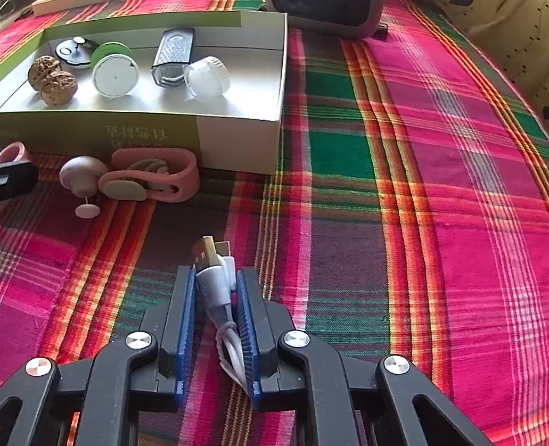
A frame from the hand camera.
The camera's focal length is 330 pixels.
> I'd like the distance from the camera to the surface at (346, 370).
Roughly 7.1 cm.
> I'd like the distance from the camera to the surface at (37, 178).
Roughly 13.8 cm.
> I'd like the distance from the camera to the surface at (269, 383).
Roughly 6.7 cm.
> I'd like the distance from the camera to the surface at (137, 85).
Roughly 21.0 cm.
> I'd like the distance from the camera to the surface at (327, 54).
Roughly 25.5 cm.
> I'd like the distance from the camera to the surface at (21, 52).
Roughly 19.8 cm.
